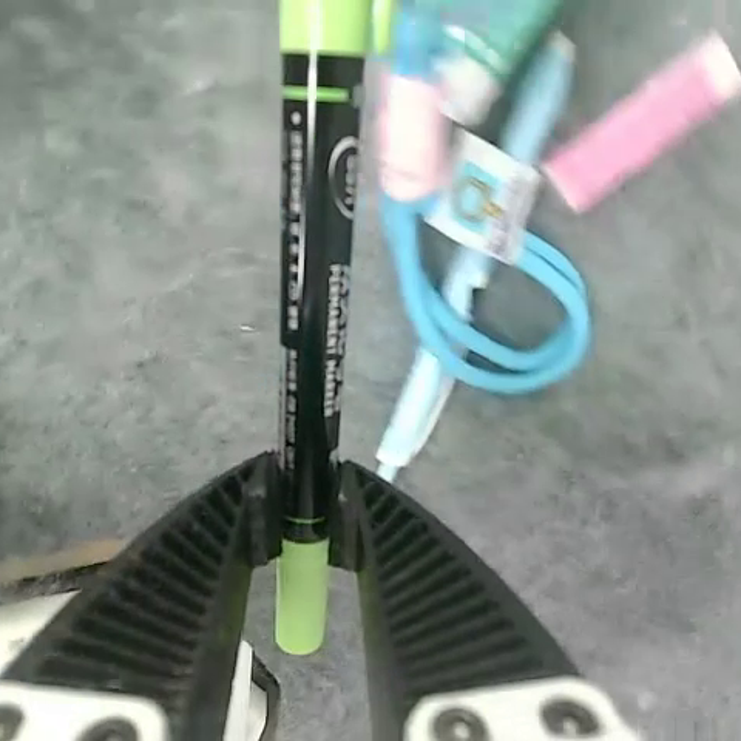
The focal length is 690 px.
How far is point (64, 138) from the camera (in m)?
0.195
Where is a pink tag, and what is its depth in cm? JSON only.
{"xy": [642, 122], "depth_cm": 19.5}
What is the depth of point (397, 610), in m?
0.095
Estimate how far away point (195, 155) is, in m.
0.199
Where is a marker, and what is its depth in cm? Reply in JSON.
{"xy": [312, 278], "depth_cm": 10.9}
